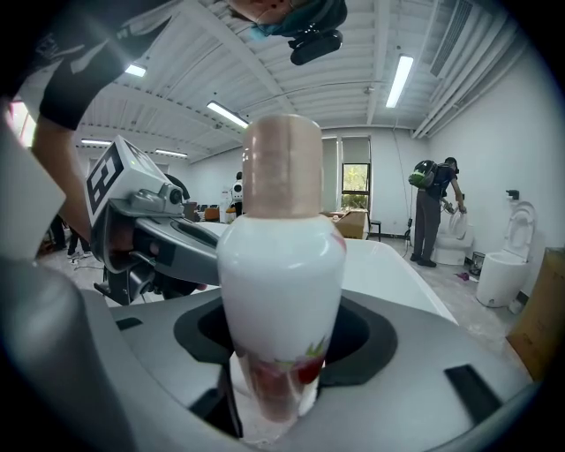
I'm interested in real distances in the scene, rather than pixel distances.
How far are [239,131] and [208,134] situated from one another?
1072 millimetres

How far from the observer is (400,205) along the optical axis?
2.611m

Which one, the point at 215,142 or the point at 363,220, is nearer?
the point at 363,220

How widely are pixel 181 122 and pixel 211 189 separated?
8.959 ft

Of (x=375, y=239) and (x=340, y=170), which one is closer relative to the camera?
(x=375, y=239)

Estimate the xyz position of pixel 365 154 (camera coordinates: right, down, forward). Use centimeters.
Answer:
(211.4, -178.6, 292.0)

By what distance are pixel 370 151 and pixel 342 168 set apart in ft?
2.784

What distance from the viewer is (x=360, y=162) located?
3.010 meters

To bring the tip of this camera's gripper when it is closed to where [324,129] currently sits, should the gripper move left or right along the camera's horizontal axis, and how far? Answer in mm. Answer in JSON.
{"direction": "right", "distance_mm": 1132}

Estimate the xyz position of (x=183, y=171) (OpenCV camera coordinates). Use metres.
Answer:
(-4.778, -2.459, 5.300)

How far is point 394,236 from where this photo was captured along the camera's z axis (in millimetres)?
2715

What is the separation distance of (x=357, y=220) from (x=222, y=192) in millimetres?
4534

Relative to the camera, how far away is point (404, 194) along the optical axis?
8.303 feet

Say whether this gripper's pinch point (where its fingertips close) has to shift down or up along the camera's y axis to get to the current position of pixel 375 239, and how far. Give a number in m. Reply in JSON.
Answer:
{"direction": "down", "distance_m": 0.324}

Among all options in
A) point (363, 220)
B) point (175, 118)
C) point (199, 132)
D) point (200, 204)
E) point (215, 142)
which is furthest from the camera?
point (200, 204)

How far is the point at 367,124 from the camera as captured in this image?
2455 millimetres

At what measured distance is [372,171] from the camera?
9.328ft

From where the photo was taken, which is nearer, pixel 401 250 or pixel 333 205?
pixel 401 250

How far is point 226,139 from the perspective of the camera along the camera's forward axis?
13.038 feet

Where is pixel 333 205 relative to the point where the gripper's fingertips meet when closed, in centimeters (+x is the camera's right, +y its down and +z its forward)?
(133.2, -52.6, 329.5)

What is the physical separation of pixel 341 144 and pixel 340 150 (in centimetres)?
17.7

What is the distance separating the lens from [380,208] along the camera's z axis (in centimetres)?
285.7

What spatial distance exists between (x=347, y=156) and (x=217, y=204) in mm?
4739

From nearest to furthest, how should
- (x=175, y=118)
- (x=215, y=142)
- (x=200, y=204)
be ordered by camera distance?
(x=175, y=118), (x=215, y=142), (x=200, y=204)

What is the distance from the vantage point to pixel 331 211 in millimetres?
3444

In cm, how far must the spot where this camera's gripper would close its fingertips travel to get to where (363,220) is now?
217.3

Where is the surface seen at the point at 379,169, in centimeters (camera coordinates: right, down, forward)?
(236.2, -131.0, 275.7)
